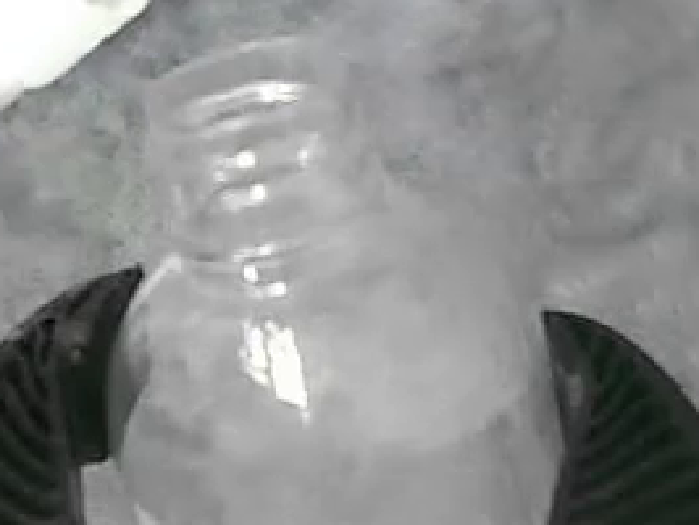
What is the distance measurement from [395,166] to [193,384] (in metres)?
0.054

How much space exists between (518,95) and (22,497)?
0.300ft

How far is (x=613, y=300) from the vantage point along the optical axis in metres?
0.181

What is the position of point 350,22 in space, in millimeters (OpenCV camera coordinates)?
(0, -33, 161)

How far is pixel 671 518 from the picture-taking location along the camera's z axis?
9.9cm

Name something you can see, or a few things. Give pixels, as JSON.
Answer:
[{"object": "uncapped bottle", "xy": [324, 515]}]

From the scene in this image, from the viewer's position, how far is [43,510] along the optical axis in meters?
0.102

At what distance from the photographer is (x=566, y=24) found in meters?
0.159

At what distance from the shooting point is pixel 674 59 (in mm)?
160

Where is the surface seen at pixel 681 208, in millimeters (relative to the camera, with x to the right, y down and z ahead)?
(49, -8, 172)

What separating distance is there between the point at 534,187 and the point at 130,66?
0.200 ft

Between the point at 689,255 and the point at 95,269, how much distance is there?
91mm

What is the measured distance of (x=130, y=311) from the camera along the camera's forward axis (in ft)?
0.439

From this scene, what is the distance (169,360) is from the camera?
13.2 cm

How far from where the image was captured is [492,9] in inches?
6.25
